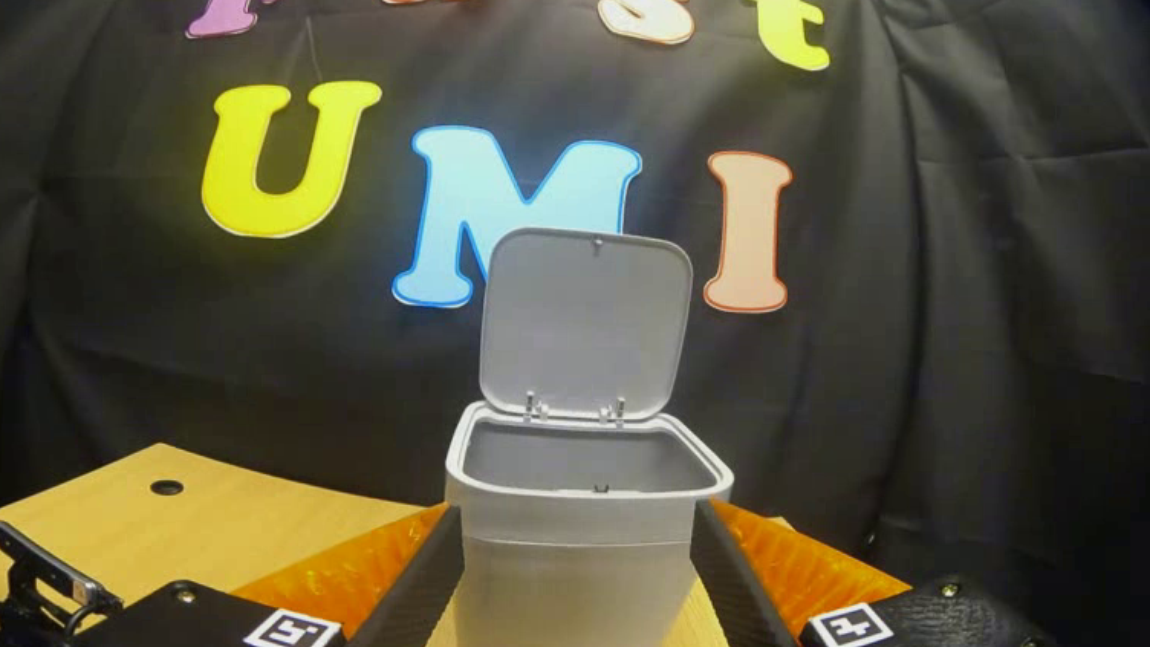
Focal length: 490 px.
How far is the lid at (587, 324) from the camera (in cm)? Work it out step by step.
Physical size ~ 19.0 cm
Opposite edges: (484, 315), (682, 334)
Size in the image = sqrt((682 - 484)**2 + (334 - 315)**2) = 199 px
Distance = focal length * physical size / size in the image = 490 * 19.0 / 199 = 46.8 cm
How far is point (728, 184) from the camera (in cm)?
76.3
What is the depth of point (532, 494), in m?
0.278
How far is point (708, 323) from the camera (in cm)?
75.9
